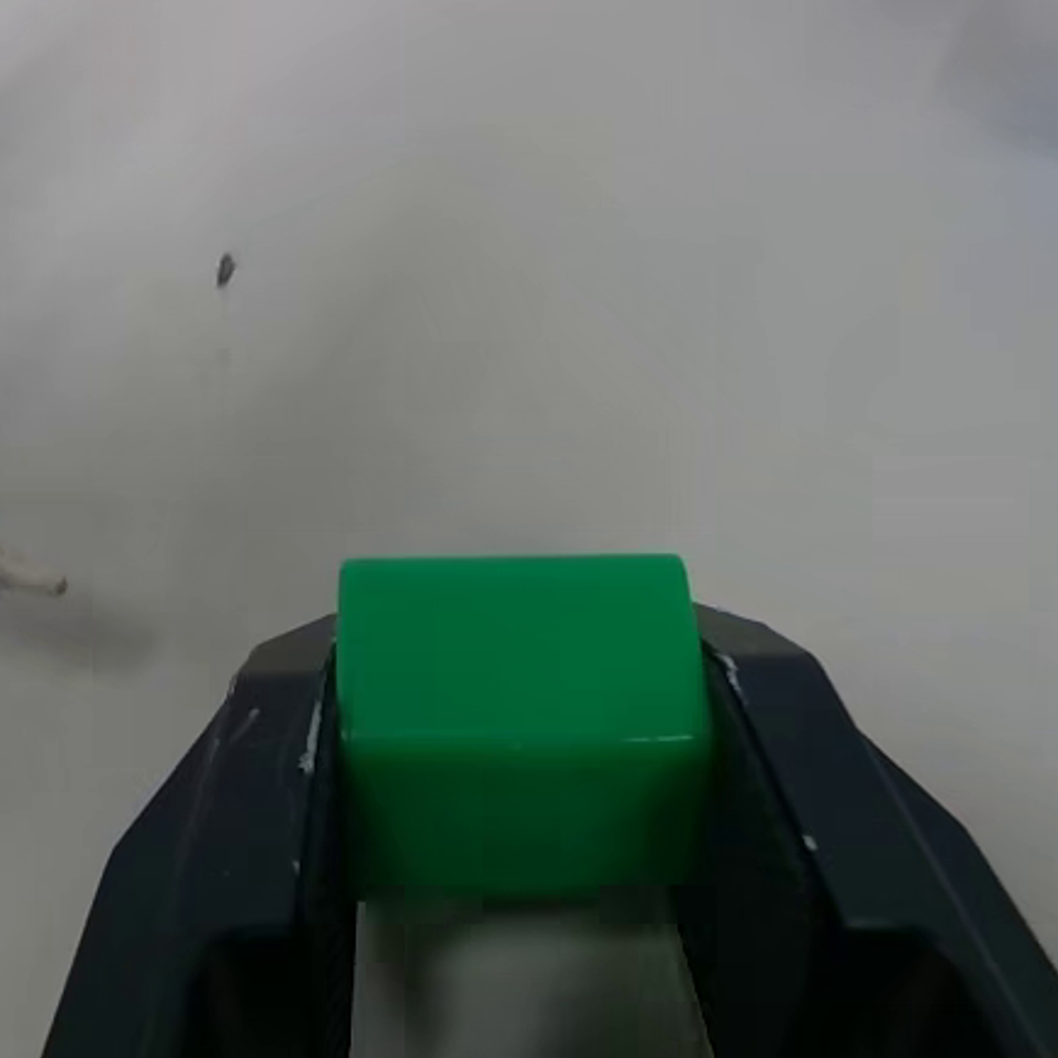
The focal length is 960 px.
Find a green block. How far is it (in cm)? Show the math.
Location: (520, 693)
Opposite edges: (343, 729), (708, 724)
Size in pixels = sqrt((708 - 343)**2 + (729 - 724)**2) = 365 px
Actual size ~ 2.7 cm
Depth = focal length * actual size / size in pixels = 960 * 2.7 / 365 = 7.1 cm
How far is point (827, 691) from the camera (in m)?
0.07
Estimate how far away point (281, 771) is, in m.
0.06
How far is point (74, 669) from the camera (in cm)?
11.9
